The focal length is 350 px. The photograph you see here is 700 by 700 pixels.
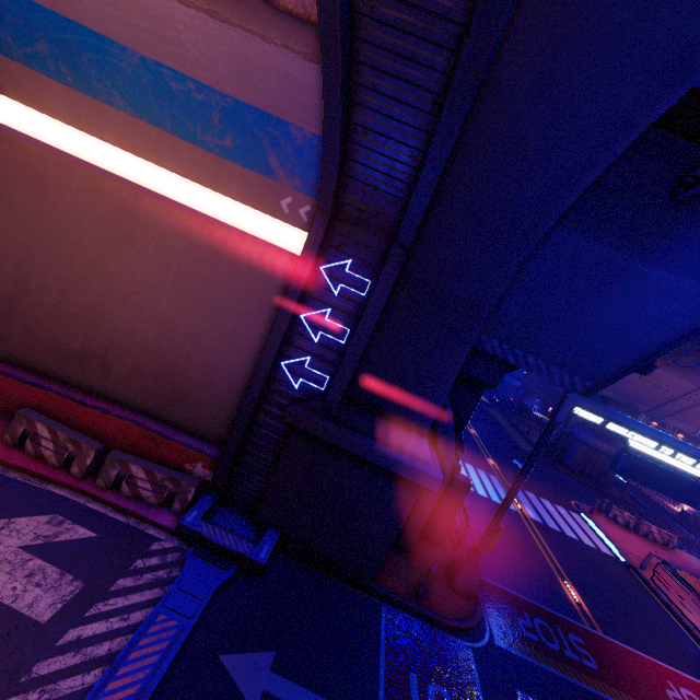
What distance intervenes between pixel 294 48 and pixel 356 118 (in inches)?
59.3

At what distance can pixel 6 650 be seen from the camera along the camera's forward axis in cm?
580

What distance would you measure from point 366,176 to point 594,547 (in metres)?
22.6

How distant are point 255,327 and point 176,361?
2.72 metres

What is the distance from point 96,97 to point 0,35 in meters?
2.14

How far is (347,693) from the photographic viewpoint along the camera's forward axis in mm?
7301

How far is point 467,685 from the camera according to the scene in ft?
28.2

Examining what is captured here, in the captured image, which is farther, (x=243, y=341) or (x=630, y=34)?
(x=243, y=341)

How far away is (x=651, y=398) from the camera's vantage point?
96.1 feet

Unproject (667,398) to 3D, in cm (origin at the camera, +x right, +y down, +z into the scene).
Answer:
(2603, 399, 2867)

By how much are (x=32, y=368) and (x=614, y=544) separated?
2873 cm

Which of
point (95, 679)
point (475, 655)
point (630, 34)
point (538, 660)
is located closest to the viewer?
point (630, 34)

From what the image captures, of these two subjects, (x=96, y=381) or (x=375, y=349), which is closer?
(x=375, y=349)

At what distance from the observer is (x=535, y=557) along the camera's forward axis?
15.6 meters

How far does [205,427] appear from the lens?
36.0 ft

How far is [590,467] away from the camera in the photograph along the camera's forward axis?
104ft

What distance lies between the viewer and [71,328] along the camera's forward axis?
1047 centimetres

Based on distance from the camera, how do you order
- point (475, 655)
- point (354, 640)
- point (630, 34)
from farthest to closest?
point (475, 655) > point (354, 640) > point (630, 34)

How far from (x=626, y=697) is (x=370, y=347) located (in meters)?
12.8

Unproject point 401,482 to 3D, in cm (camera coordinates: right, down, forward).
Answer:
(141, 362, 953)

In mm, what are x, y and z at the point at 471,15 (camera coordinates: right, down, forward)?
(1448, -3968, 4156)

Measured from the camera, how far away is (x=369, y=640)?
8617 mm
